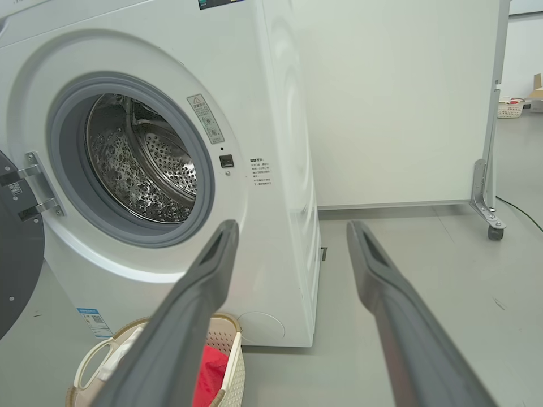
Now find how far the white partition at x=395, y=102 is from the small basket at x=510, y=107. (Unit: centimetres) Number only.
=> 207.5
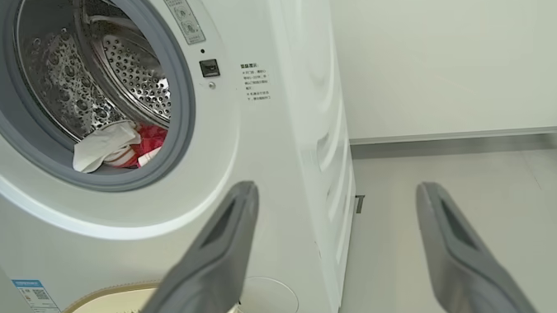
Now find how far the spot at x=409, y=223 is from the spot at x=445, y=95. (Unit: centimetres) Number only.
=> 34.6
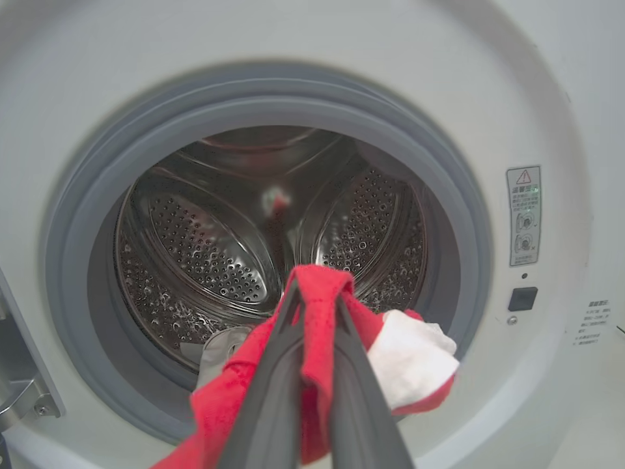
Now find how far the spot at x=500, y=283 is from the spot at x=41, y=392. (Unit: centimetres) Number only.
=> 33.9
